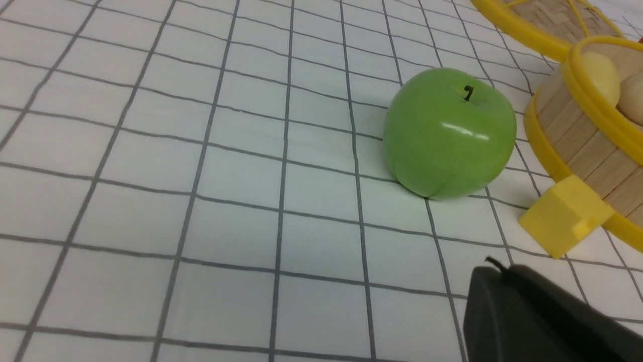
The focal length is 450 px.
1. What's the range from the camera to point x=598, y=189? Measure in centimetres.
It's 32.5 centimetres away.
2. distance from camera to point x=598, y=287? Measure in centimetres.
About 28.6 centimetres from the camera.
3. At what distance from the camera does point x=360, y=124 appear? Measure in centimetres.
Roughly 32.1 centimetres from the viewpoint.
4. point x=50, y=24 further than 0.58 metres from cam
no
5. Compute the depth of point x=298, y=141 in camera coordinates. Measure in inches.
Maybe 11.4 inches.
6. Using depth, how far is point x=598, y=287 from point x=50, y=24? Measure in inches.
roughly 15.2 inches
